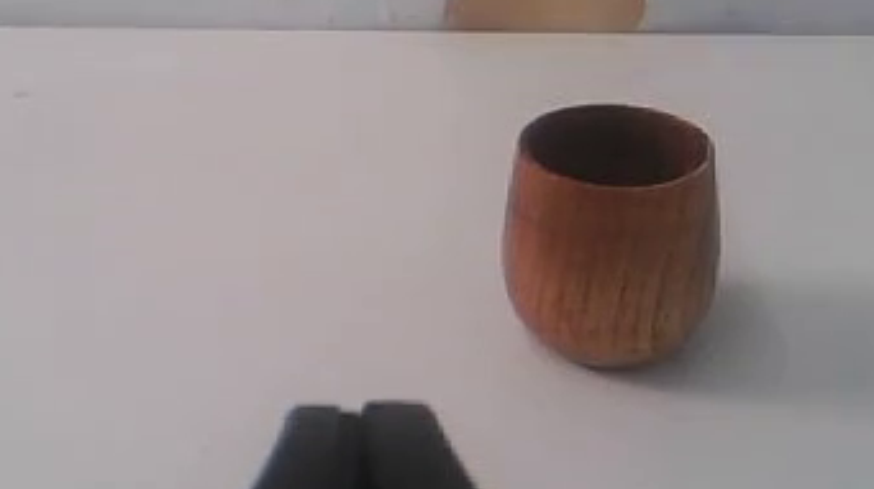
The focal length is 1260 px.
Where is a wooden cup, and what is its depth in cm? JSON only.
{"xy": [611, 252], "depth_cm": 41.8}
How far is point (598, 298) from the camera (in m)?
0.427
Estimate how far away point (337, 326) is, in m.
0.481
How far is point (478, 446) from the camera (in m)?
0.418
